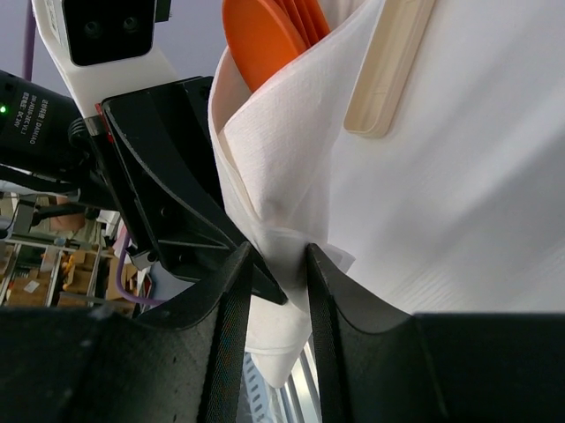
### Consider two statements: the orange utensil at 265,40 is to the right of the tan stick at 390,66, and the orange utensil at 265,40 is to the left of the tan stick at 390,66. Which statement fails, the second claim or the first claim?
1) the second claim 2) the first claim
2

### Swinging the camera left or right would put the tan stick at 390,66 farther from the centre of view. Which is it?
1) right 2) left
2

